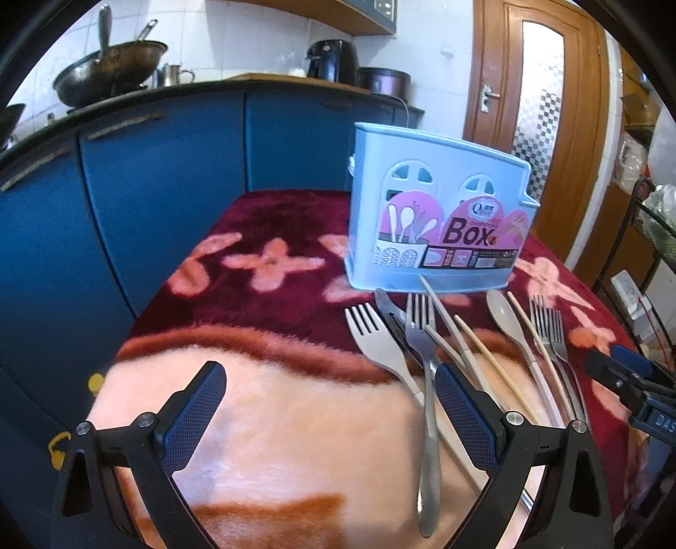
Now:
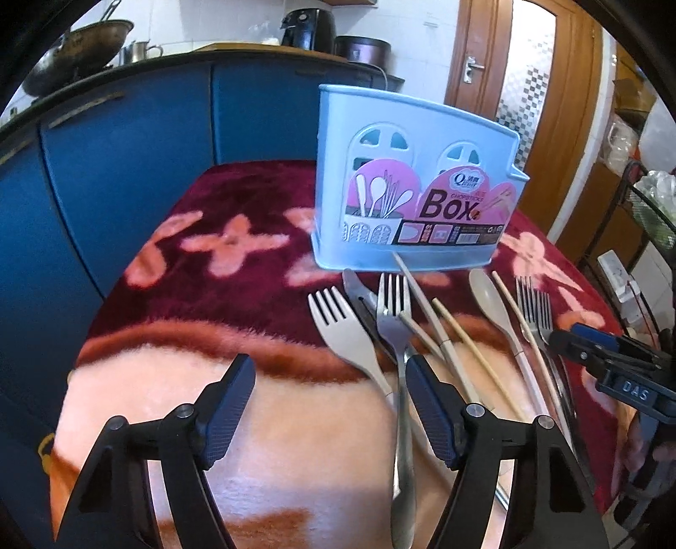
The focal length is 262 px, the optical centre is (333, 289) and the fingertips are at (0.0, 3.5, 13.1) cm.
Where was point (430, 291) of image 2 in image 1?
[451, 309]
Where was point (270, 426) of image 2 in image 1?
[310, 419]
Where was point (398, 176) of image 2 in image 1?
[424, 206]
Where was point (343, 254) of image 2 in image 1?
[375, 276]
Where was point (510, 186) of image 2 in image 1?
[522, 213]
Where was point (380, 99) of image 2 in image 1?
[409, 138]
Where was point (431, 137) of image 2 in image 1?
[452, 171]
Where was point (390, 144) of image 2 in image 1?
[417, 178]
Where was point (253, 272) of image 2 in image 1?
[292, 289]
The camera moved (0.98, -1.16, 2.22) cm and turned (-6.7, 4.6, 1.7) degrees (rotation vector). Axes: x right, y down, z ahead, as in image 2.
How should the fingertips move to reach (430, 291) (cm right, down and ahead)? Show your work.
In image 1: (451, 309)
Lens distortion: too large to triangulate
Depth ≈ 19.6 cm
Right of the camera ≈ 7.6 cm
Down from the camera ≈ 0.2 cm
From the fingertips = (right, down, depth) - fingertips = (7.6, 0.2, 19.6) - (0.0, 3.5, 13.1) = (7.6, -3.3, 6.5) cm
Between the fingers? no
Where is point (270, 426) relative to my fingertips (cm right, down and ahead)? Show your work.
In image 1: (310, 419)
Lens distortion: too large to triangulate
Depth ≈ 11.3 cm
Right of the camera ≈ -3.1 cm
Down from the camera ≈ 6.7 cm
From the fingertips = (right, down, depth) - fingertips = (-3.1, 6.7, 11.3) - (0.0, 3.5, 13.1) = (-3.1, 3.2, -1.8) cm
Between the fingers? no
